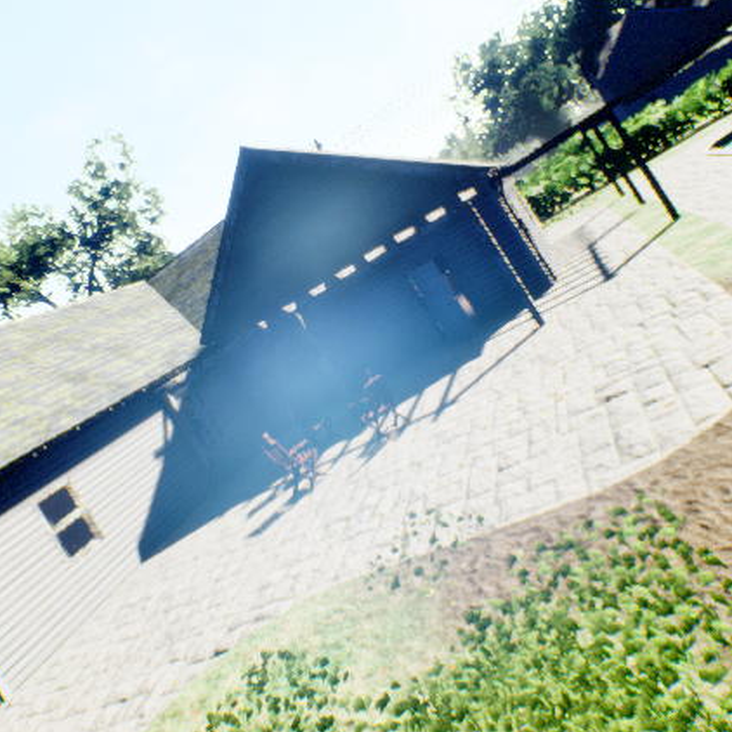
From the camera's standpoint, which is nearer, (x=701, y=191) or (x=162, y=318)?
(x=701, y=191)

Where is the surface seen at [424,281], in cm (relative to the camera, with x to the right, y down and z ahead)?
(153, -237, 1524)

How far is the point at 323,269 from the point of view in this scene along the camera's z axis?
16171mm

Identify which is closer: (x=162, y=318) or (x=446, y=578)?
(x=446, y=578)

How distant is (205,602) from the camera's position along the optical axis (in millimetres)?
8632

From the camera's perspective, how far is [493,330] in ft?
45.7

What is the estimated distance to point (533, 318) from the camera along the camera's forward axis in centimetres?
1183

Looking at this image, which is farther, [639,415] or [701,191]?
[701,191]

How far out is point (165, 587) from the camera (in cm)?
1037

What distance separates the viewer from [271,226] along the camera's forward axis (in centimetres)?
1615

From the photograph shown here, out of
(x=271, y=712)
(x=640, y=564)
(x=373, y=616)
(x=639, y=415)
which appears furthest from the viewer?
(x=639, y=415)

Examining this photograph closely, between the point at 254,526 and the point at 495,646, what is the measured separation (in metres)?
6.91

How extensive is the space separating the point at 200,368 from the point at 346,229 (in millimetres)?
5612

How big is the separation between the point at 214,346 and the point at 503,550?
13.9 m

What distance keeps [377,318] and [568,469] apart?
10.4 m

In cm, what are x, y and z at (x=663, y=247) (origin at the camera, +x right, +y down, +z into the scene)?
(616, -256, 1198)

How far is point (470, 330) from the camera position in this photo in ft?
49.3

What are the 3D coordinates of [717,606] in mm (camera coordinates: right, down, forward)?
(2133, 1436, 3868)

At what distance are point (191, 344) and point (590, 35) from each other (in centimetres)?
7845

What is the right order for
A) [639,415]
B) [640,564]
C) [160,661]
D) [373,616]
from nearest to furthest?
[640,564]
[373,616]
[639,415]
[160,661]

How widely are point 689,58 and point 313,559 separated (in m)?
65.8

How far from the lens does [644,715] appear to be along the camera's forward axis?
11.3 ft

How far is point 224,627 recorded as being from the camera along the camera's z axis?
24.6ft
